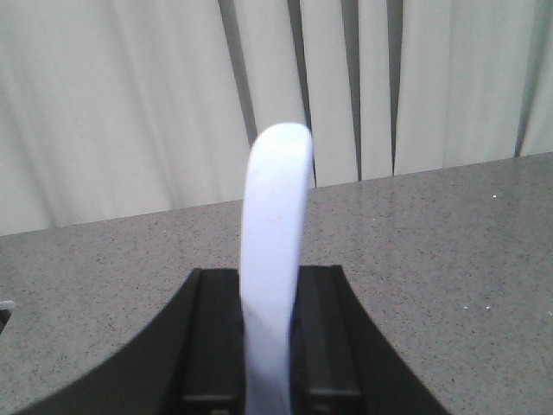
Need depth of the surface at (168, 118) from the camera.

72.3cm.

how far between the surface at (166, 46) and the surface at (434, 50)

41.6cm.

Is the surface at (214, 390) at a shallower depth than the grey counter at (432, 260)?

Yes.

